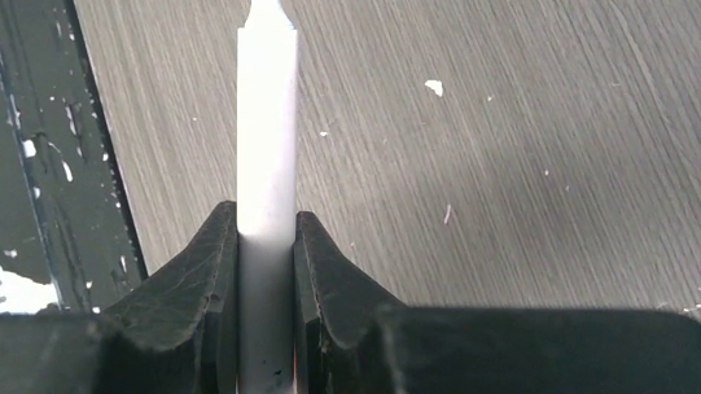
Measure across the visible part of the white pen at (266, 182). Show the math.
True size ~ 1.2 cm
Opposite edges: (237, 182), (294, 182)
Size in pixels = 294 - 237 = 57 px
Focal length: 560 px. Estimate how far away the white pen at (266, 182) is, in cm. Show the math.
Depth = focal length * true size / size in pixels = 560 * 1.2 / 57 = 11.8 cm
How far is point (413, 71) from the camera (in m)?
0.29
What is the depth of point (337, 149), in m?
0.30
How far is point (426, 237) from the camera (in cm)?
28.6
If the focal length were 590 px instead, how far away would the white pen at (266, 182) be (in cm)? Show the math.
Depth = focal length * true size / size in pixels = 590 * 1.2 / 57 = 12.4 cm
